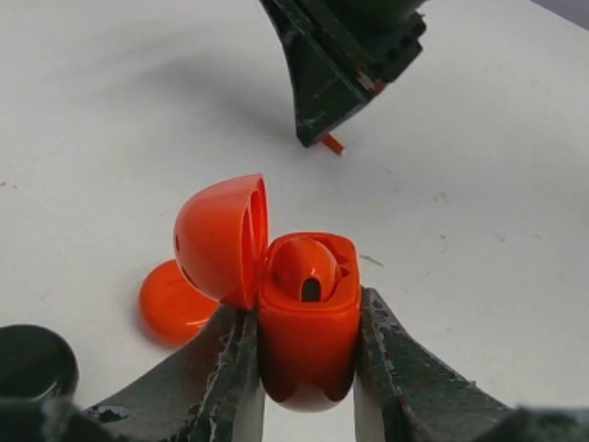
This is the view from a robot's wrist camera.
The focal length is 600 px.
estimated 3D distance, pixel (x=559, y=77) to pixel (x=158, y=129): 39.6 cm
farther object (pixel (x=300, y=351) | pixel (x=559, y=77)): pixel (x=559, y=77)
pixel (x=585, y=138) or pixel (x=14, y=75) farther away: pixel (x=585, y=138)
